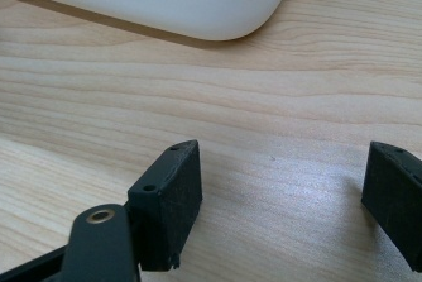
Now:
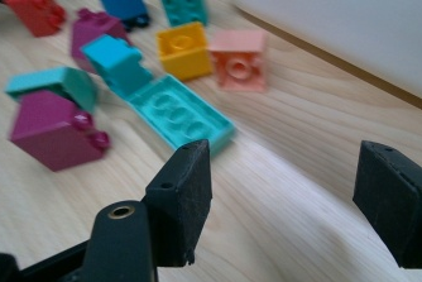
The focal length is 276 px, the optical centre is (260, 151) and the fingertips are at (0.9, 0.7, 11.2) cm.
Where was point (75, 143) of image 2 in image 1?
out of view
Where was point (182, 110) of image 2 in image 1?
out of view
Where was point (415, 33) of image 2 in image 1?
out of view
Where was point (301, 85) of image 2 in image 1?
[20, 43]
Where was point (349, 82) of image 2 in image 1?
[79, 28]
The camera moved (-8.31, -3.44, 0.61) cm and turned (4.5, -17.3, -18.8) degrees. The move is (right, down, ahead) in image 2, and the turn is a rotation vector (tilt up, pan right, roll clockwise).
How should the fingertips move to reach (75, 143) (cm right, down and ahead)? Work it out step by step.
Same point in image 1: out of view, so can't triangulate
Depth ~ 14.2 cm
Right of the camera ~ -9.7 cm
Down from the camera ~ -0.4 cm
Offset = (right, down, depth) - fingertips = (-9.7, -0.4, 14.2) - (0.9, 0.7, 11.2) = (-10.6, -1.1, 3.0) cm
Between the fingers? no
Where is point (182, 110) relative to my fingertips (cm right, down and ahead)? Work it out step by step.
Same point in image 1: out of view, so can't triangulate
Depth ~ 16.1 cm
Right of the camera = (x - centre x) * depth / focal length = (182 - 260) * 16.1 / 276 = -4.6 cm
Down from the camera = (y - centre y) * depth / focal length = (110 - 151) * 16.1 / 276 = -2.4 cm
Offset = (right, down, depth) - fingertips = (-4.6, -2.4, 16.1) - (0.9, 0.7, 11.2) = (-5.5, -3.1, 4.9) cm
Between the fingers? no
